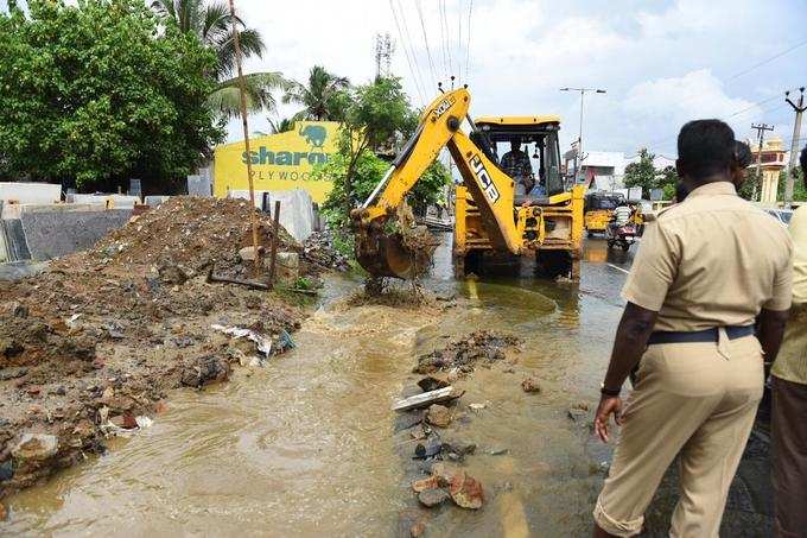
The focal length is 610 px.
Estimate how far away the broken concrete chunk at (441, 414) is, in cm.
464.1
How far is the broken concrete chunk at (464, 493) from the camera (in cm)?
351.0
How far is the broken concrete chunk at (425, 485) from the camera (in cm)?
364.5
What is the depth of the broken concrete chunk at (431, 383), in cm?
532.0
